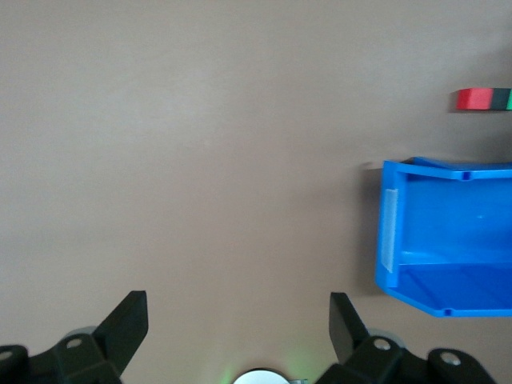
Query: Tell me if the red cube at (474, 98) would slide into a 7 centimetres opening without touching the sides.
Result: Yes.
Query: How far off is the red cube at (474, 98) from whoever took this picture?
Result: Looks like 51.5 centimetres.
